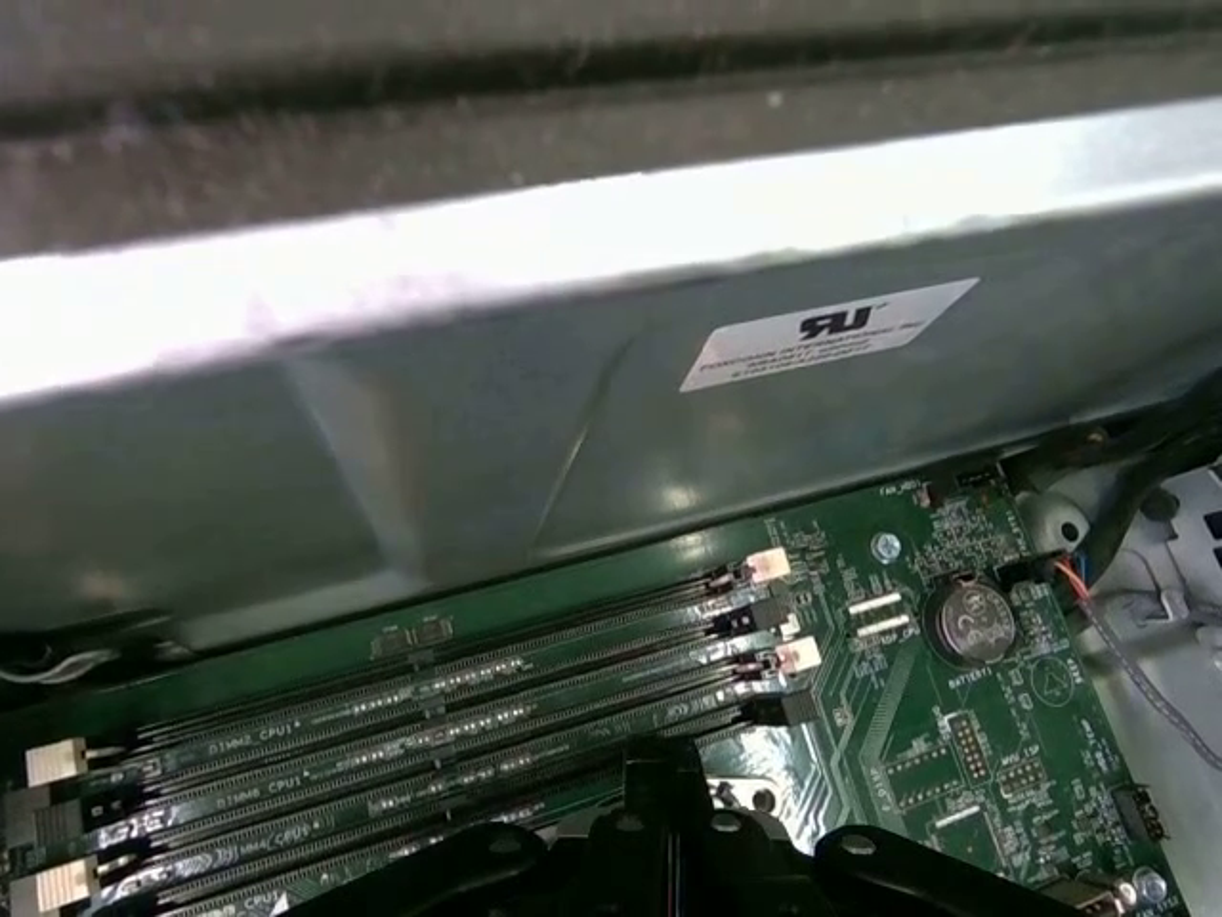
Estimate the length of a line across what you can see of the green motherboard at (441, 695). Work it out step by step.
True size ≈ 23.8 cm
Endpoints: (73, 695), (1095, 695)
Size in pixels = 1095 − 73 = 1022 px
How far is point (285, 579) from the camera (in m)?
0.127
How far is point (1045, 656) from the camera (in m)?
0.194
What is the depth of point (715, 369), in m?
0.083
